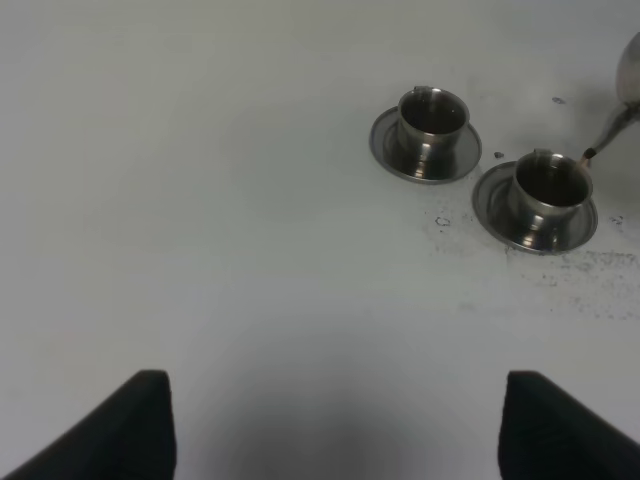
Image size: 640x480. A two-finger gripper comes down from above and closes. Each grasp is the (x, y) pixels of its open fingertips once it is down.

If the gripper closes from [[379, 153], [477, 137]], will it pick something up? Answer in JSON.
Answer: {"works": true}

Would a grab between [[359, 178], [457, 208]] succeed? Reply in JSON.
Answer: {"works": false, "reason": "misses"}

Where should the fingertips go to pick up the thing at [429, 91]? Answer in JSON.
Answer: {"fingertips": [[375, 132], [472, 155]]}

